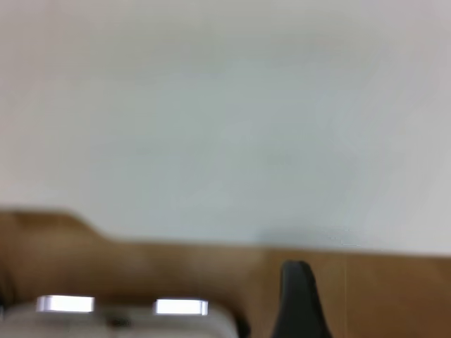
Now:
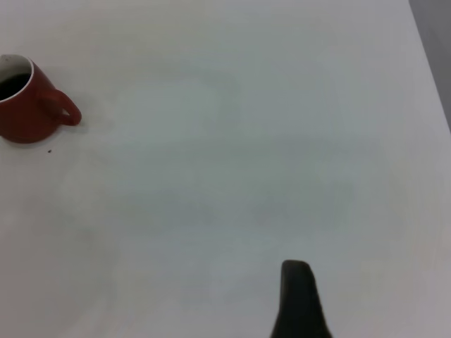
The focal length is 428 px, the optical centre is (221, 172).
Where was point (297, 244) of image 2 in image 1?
[321, 121]
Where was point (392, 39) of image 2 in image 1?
out of view
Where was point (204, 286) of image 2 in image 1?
[215, 161]
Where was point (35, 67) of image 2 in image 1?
out of view
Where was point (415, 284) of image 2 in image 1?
[444, 173]
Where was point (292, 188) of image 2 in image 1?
[324, 53]
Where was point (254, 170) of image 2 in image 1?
[282, 28]
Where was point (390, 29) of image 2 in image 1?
out of view
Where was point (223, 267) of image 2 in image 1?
[238, 142]
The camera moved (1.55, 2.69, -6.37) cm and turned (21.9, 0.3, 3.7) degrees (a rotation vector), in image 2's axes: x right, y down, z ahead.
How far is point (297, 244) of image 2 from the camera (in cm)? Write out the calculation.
In image 1: (321, 121)
Lens distortion: small
With the camera's turn undone = (321, 121) rotated by (-21.9, -0.3, -3.7) degrees = (323, 281)
Disparity in y = 281 - 244 = 37 px
Pixels from centre = 281 - 172 = 109 px
Depth = (focal length * move down - pixels from centre * move ahead) / disparity = (428 * 2.69 - 109 * (-6.37)) / 37 = (1151.32 - (-694.33)) / 37 = 1845.65 / 37 = 49.9 cm
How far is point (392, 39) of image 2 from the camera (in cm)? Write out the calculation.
In image 1: out of view, so can't triangulate
Depth: about 65.6 cm
